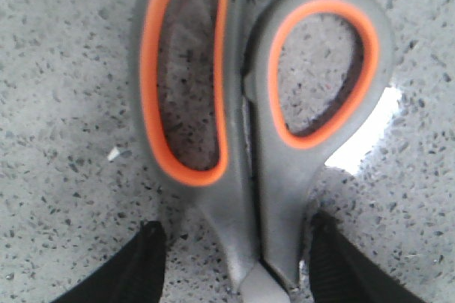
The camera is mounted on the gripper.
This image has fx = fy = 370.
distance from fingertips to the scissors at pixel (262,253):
10 millimetres.
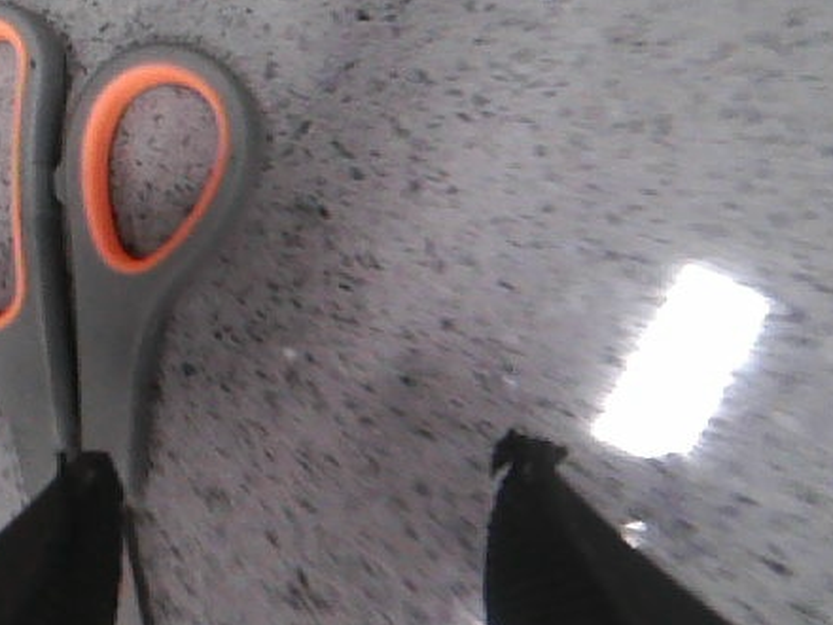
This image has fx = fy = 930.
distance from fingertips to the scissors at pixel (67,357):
94 millimetres.
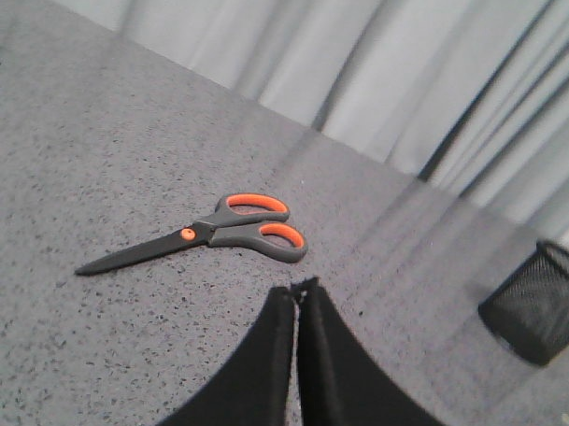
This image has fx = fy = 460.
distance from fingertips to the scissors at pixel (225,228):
238 millimetres.
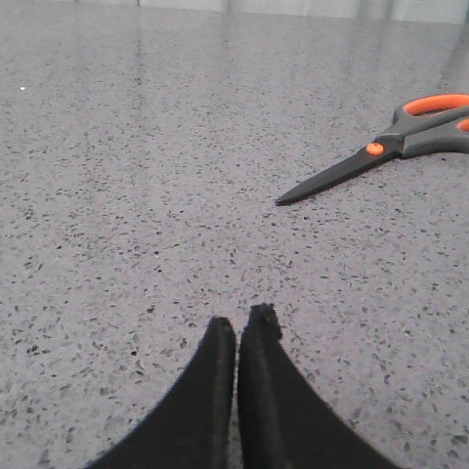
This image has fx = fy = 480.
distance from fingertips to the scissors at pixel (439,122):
259 millimetres.
